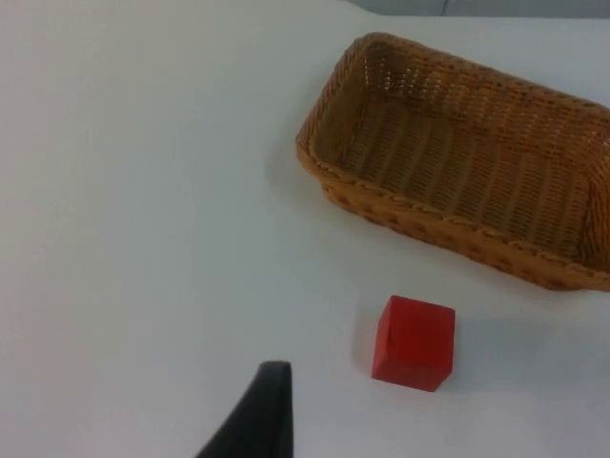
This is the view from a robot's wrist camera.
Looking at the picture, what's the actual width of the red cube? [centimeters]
5.8
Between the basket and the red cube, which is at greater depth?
basket
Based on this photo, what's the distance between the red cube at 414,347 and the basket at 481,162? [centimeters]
23.2
